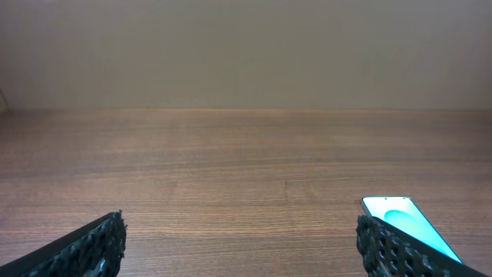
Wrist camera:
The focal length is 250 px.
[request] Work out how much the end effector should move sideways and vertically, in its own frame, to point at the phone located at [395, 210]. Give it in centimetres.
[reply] right: 19.7 cm; down: 15.5 cm
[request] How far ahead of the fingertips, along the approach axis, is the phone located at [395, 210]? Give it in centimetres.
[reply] 18.1 cm
